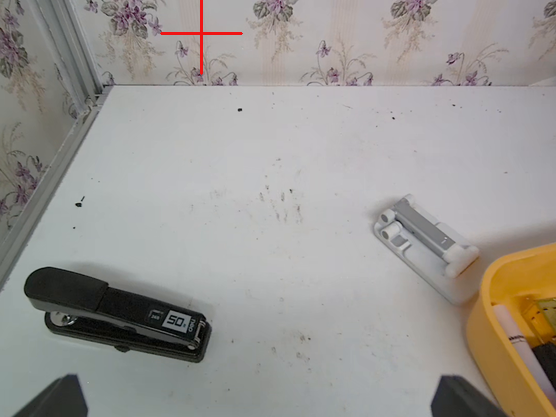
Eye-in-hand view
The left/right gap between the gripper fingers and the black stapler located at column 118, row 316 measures 4.7 inches to the left.
